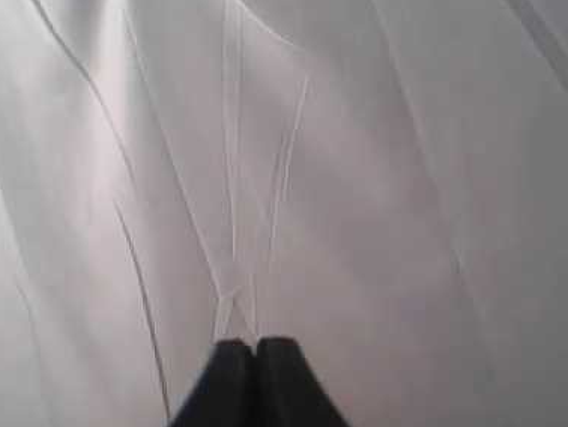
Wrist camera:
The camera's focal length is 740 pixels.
I need to know if the point at 468,262 is closer than 47 inches to the camera.
A) Yes
B) No
A
does the point at 370,328 sit further than 20 inches away from the lens
A) Yes
B) No
A
How far off is the point at 338,208 from whoever took this picture?
A) 17.2 inches
B) 33.2 inches
C) 64.0 inches
B
